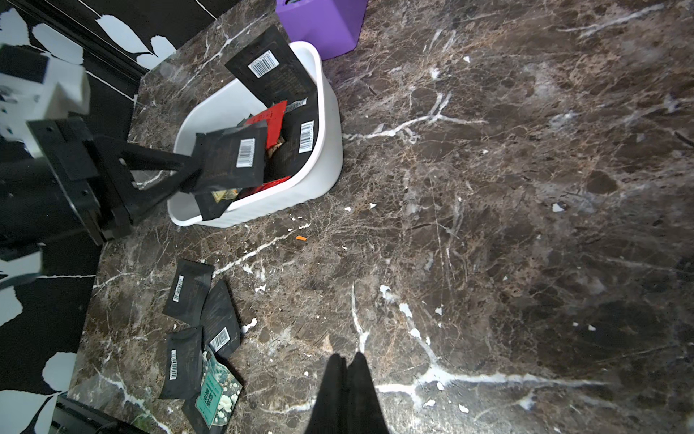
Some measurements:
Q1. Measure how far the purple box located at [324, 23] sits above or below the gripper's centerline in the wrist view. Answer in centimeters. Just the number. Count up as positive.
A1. 15.7

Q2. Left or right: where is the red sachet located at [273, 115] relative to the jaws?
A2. left

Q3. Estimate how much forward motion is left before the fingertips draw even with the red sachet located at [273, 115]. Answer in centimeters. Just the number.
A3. 23.5

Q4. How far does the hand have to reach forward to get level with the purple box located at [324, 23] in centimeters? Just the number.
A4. 29.7

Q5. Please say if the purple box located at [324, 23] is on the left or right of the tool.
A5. left

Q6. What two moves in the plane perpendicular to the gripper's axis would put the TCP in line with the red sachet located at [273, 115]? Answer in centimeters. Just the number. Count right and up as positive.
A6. (-8.2, 6.6)

